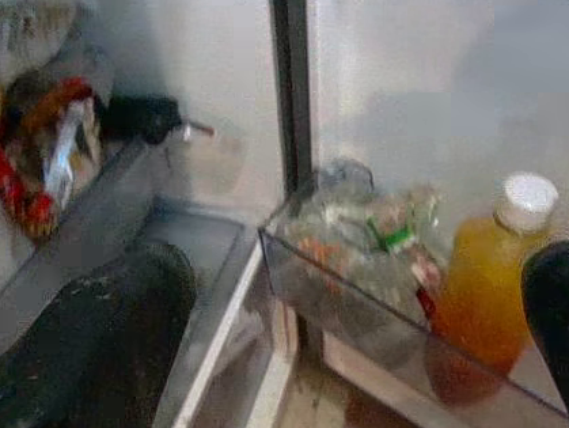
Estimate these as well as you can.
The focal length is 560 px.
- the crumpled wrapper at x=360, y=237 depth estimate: 17.0 inches.
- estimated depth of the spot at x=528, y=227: 12.0 inches.
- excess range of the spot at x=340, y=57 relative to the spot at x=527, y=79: 2.4 inches.
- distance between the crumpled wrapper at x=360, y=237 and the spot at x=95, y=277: 14.2 inches.
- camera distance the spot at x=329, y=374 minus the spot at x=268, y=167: 10.4 inches.
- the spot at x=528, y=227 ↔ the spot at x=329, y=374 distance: 21.4 inches.
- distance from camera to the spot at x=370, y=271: 16.2 inches.
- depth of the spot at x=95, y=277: 3.2 inches.
